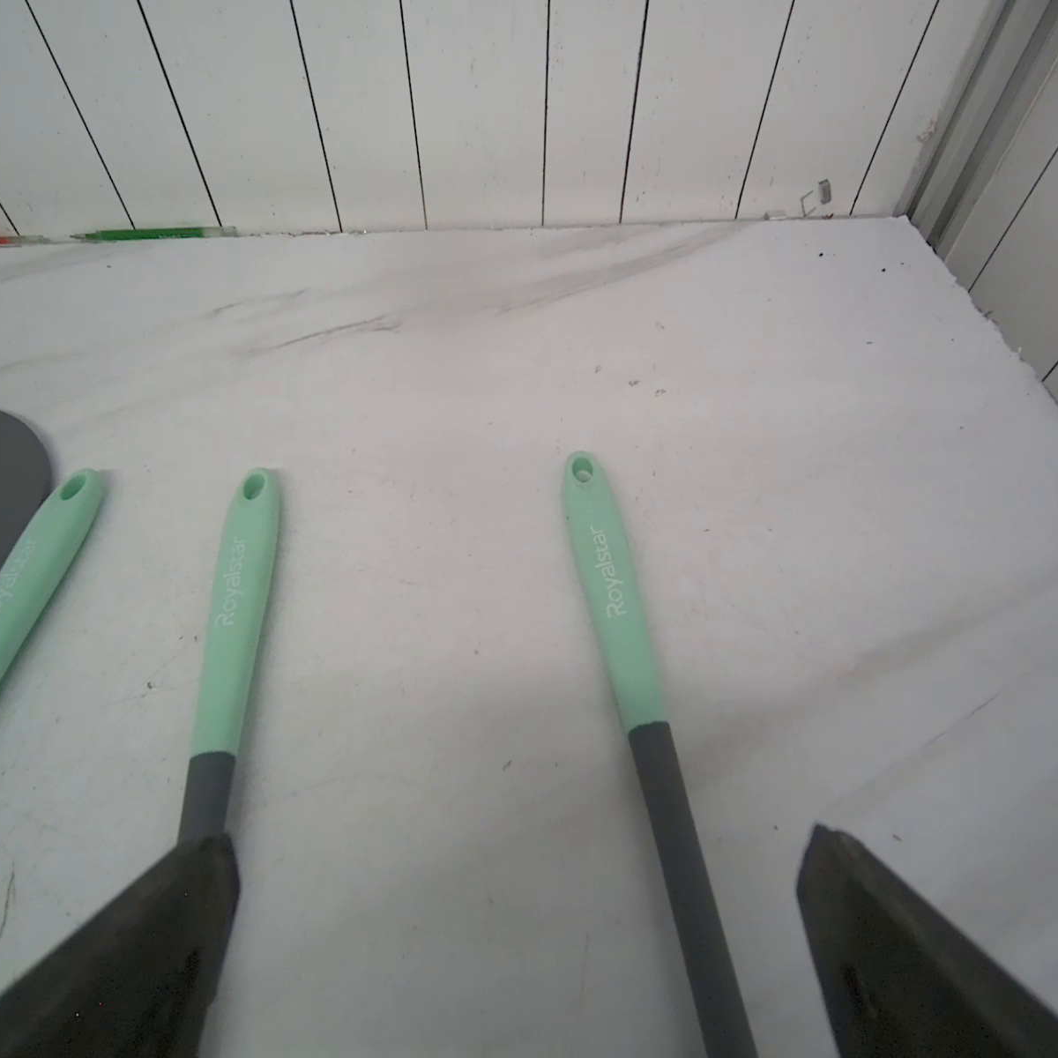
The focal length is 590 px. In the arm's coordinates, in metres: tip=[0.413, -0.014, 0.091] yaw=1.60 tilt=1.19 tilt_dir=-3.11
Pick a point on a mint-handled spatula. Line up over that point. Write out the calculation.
Mint-handled spatula: pixel (616, 587)
Spot straight below the gripper: (517, 945)
Gap right in the picture ≈ 0.034 m
Gap up in the picture ≈ 0.095 m
Picture right, in the arm's axes = (cos(yaw), sin(yaw)) = (cos(1.60), sin(1.60)) = (-0.029, 1.000)
Picture up, in the arm's axes = (-sin(yaw), cos(yaw)) = (-1.000, -0.029)
Move = gap right * picture right + gap up * picture up = 0.034 * (-0.029, 1.000) + 0.095 * (-1.000, -0.029) = (-0.096, 0.031) m
New position = tip + move = (0.413, -0.014) + (-0.096, 0.031) = (0.317, 0.017) m
Length of the move = sqrt((-0.096)^2 + 0.031^2) = 0.101 m
Lined up already (within 0.02 m)? 0.101 >= 0.02, so no
